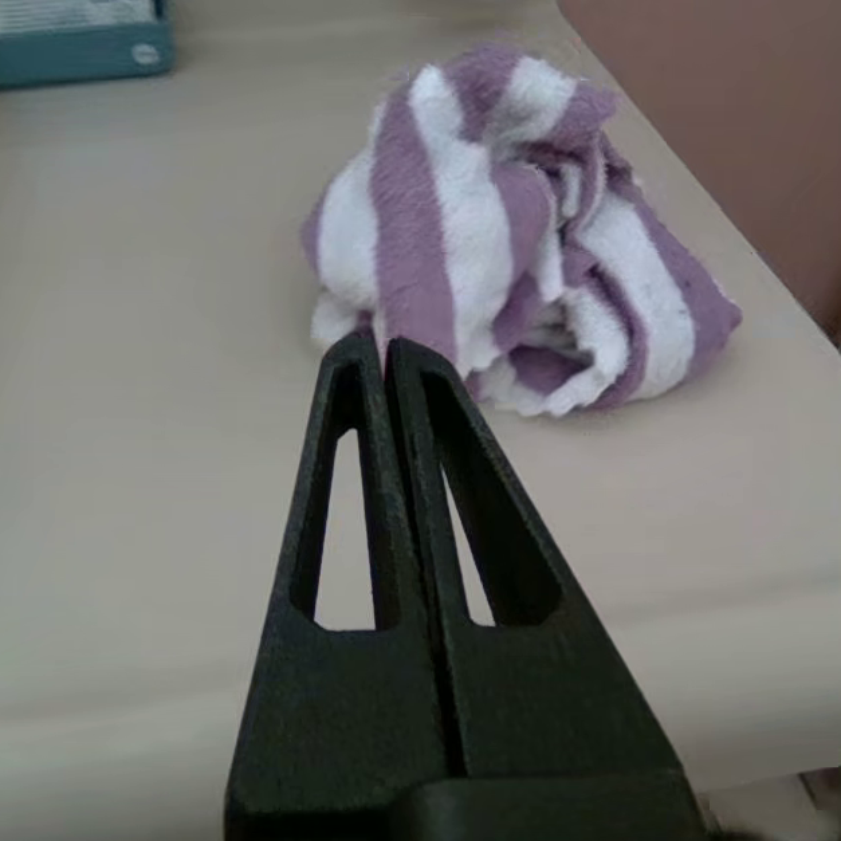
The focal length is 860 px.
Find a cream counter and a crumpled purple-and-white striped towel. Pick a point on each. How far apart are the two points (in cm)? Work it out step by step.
Cream counter: at (136, 353), depth ≈ 33.4 cm
Crumpled purple-and-white striped towel: at (513, 232), depth ≈ 27.9 cm
Gap in the image plane ≈ 13.9 cm
Depth gap = 33.4 − 27.9 = 5.5 cm
Straight-line distance = √(gap in the image plane² + depth gap²) = √(13.9² + 5.5²) = 14.9 cm
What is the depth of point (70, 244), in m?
0.380
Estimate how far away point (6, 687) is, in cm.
24.6
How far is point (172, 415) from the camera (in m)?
0.313
